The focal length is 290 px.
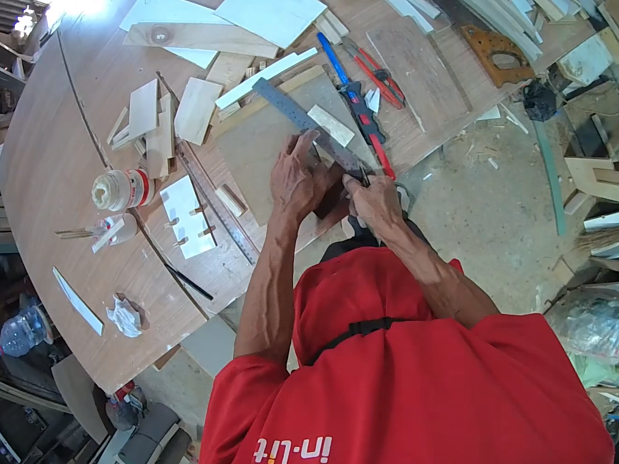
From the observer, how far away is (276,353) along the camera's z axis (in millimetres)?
360

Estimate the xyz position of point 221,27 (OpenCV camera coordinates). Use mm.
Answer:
(-184, -406, 444)

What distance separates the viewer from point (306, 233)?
1.740 ft

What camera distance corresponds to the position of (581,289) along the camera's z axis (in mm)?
1119

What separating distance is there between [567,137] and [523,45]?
1.127 metres

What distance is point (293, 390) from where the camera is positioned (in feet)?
0.874

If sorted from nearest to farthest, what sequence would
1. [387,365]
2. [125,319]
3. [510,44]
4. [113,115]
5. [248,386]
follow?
[387,365], [248,386], [510,44], [113,115], [125,319]

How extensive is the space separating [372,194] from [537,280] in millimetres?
1478

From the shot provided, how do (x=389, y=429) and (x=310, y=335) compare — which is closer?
(x=389, y=429)

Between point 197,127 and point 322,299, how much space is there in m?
0.402

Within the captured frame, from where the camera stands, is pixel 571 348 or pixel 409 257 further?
pixel 571 348

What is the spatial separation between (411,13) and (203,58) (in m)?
0.414

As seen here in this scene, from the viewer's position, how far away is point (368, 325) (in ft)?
1.188

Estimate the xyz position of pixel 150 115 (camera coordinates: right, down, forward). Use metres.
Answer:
(-0.346, -0.247, 0.507)

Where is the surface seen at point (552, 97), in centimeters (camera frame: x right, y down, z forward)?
(121.4, -69.6, 92.6)

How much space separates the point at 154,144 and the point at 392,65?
494 mm

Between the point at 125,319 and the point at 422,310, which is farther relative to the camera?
the point at 125,319

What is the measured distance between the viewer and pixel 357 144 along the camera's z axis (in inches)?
18.04

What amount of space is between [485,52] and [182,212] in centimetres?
67.5

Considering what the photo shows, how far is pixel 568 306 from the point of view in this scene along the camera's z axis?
1.077m

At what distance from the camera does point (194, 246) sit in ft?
1.854

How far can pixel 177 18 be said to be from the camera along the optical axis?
44.6 cm

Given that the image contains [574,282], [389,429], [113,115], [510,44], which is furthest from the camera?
[574,282]
